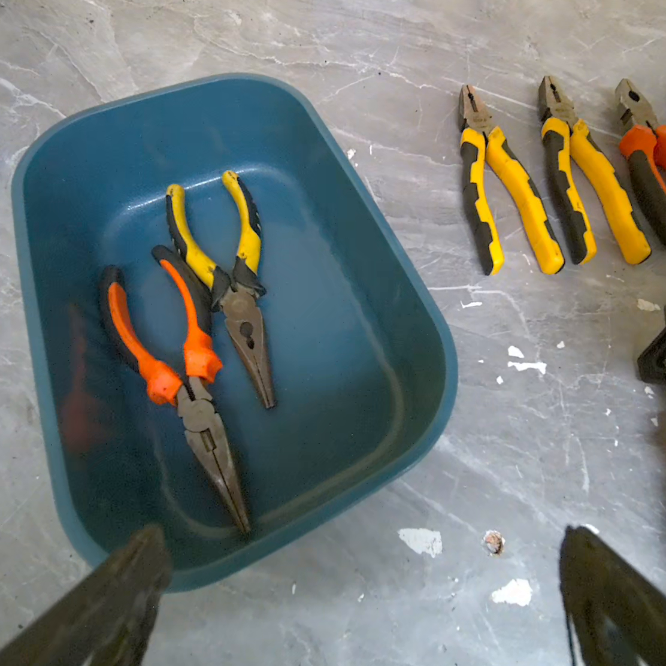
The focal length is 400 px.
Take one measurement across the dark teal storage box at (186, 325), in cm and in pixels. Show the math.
Physical size ≈ 16.6 cm
Edges: (40, 407), (382, 216)
Apparent size = √((382 − 40)² + (407 − 216)²) = 392 px
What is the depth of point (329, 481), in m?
0.21
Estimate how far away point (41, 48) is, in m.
0.36
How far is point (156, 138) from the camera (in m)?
0.26
